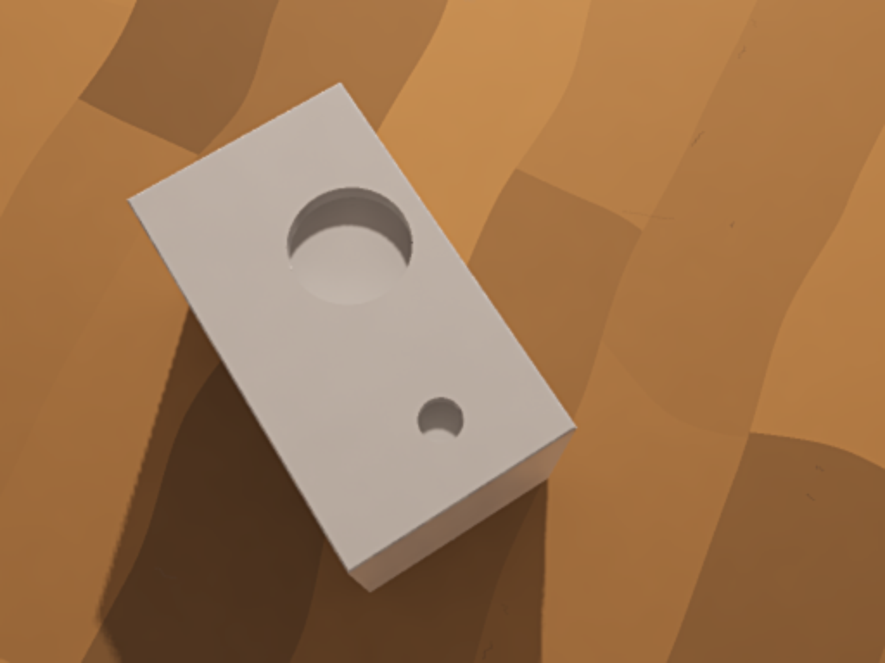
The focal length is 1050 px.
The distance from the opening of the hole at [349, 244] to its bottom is 0.6 cm.
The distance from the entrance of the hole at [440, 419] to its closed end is 0.5 cm.
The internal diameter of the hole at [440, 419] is 1.1 cm.
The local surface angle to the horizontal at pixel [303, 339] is 0 degrees.
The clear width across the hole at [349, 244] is 3.1 cm.
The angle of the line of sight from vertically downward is 17 degrees.
